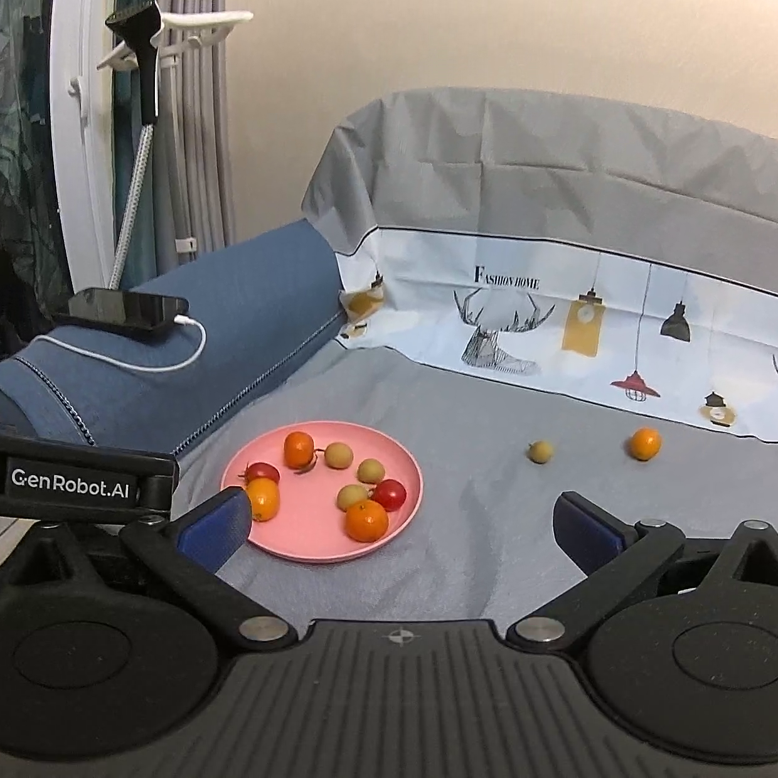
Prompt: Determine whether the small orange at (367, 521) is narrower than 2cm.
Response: No

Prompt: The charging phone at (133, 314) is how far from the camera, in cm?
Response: 42.5cm

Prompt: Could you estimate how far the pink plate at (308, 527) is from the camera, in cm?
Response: 41.7cm

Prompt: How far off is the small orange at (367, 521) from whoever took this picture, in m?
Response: 0.399m

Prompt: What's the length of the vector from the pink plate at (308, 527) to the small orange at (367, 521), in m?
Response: 0.062m

